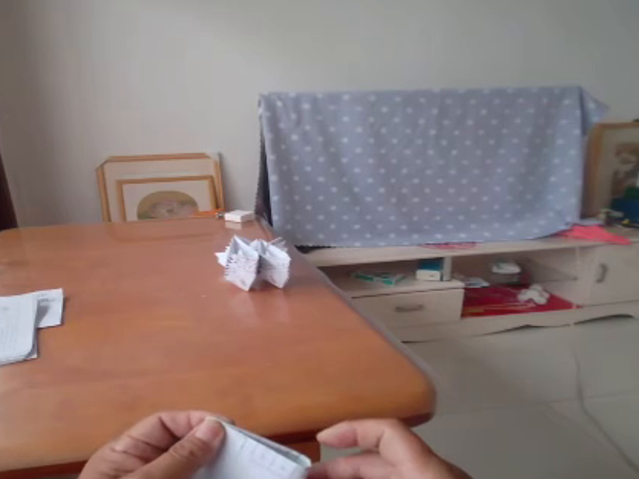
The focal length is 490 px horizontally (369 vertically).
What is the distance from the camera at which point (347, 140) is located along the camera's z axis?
186.8cm

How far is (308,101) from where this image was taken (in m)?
1.761

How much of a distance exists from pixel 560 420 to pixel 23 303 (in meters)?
1.641

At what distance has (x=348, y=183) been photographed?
1.941m

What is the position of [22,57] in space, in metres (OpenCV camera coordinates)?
(-1.113, -0.907, 1.659)

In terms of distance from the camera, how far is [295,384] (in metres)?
0.569

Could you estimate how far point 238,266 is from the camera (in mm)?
865

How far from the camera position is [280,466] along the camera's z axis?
0.943ft

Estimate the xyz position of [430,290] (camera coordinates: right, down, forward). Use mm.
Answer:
(351, 227, 1723)

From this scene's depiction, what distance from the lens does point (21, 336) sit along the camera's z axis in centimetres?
65.5

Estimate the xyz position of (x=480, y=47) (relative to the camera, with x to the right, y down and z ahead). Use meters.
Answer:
(0.646, -1.070, 2.166)

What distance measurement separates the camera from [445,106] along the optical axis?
1969 millimetres

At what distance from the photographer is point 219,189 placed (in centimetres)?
198.2
